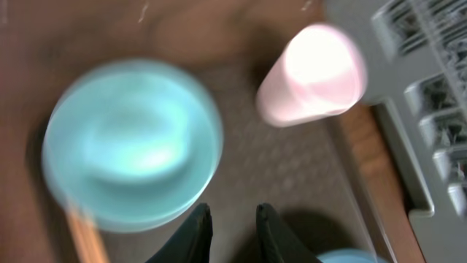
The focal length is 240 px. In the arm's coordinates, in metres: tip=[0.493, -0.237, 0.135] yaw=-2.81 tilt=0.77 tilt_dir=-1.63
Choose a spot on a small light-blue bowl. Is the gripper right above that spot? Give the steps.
Small light-blue bowl: pixel (132, 148)
Spot straight below the gripper: (190, 203)
Error right in the picture ≈ -0.048 m
Error up in the picture ≈ 0.046 m
Picture right, in the arm's axes = (cos(yaw), sin(yaw)) = (cos(-2.81), sin(-2.81)) = (-0.946, -0.326)
Picture up, in the arm's axes = (-sin(yaw), cos(yaw)) = (0.326, -0.946)
Move = error right × picture right + error up × picture up = -0.048 × (-0.946, -0.326) + 0.046 × (0.326, -0.946) = (0.060, -0.028) m
New position = tip + move = (0.493, -0.237) + (0.060, -0.028) = (0.553, -0.265) m
Distance to move = √(0.060² + (-0.028)²) = 0.066 m
Lined up (within 0.02 m)? 0.066 ≥ 0.02, so no
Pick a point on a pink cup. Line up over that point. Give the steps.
Pink cup: pixel (314, 84)
Spot straight below the gripper: (190, 203)
Error right in the picture ≈ 0.115 m
Error up in the picture ≈ 0.114 m
Picture right, in the arm's axes = (cos(yaw), sin(yaw)) = (cos(-2.81), sin(-2.81)) = (-0.946, -0.326)
Picture up, in the arm's axes = (-sin(yaw), cos(yaw)) = (0.326, -0.946)
Move = error right × picture right + error up × picture up = 0.115 × (-0.946, -0.326) + 0.114 × (0.326, -0.946) = (-0.072, -0.145) m
New position = tip + move = (0.493, -0.237) + (-0.072, -0.145) = (0.421, -0.382) m
Distance to move = √((-0.072)² + (-0.145)²) = 0.162 m
Lined up already (within 0.02 m)? 0.162 ≥ 0.02, so no
